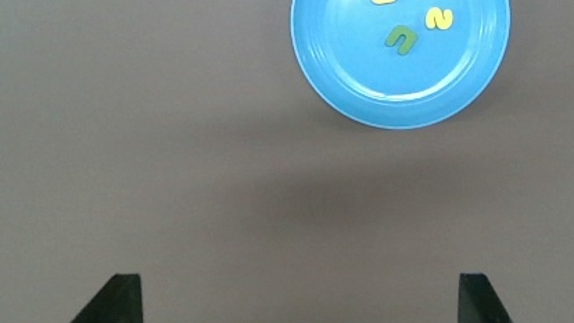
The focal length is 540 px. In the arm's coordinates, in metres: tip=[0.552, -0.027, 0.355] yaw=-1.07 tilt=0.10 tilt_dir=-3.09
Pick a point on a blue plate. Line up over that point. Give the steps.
Blue plate: pixel (344, 57)
Going straight down, the gripper lands at: (341, 81)
Gap right in the picture ≈ 0.003 m
Gap up in the picture ≈ 0.021 m
Picture right, in the arm's axes = (cos(yaw), sin(yaw)) = (cos(-1.07), sin(-1.07)) = (0.480, -0.877)
Picture up, in the arm's axes = (-sin(yaw), cos(yaw)) = (0.877, 0.480)
Move = gap right · picture right + gap up · picture up = 0.003 · (0.480, -0.877) + 0.021 · (0.877, 0.480) = (0.020, 0.007) m
New position = tip + move = (0.552, -0.027) + (0.020, 0.007) = (0.572, -0.020) m
Distance to move = √(0.020² + 0.007²) = 0.021 m
Lined up before the move (within 0.02 m)? 0.021 ≥ 0.02, so no
